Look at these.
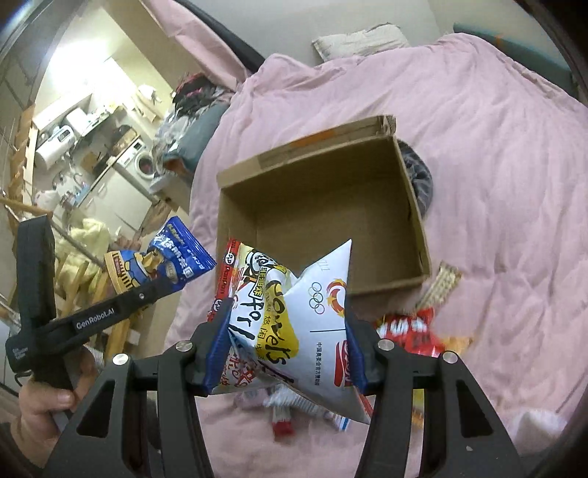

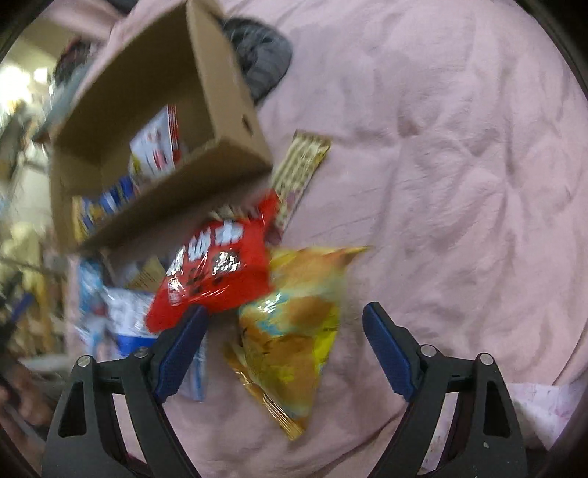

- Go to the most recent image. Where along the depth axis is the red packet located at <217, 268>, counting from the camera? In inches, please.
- 4.6 inches
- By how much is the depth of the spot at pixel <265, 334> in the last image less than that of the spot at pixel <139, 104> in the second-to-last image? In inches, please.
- 77.8 inches
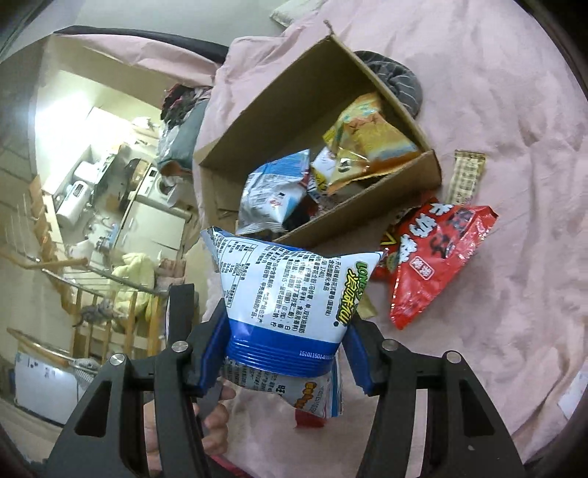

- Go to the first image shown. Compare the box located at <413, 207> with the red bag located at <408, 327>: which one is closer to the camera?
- The red bag
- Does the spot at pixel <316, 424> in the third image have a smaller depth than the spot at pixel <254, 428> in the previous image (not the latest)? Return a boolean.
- False
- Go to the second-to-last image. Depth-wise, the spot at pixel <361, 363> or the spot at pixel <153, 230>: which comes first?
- The spot at pixel <361, 363>
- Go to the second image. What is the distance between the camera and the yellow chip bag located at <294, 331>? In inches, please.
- 4.0 inches
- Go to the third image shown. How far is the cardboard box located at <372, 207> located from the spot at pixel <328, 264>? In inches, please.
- 4.5 inches
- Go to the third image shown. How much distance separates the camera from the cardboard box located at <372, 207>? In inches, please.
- 7.4 inches
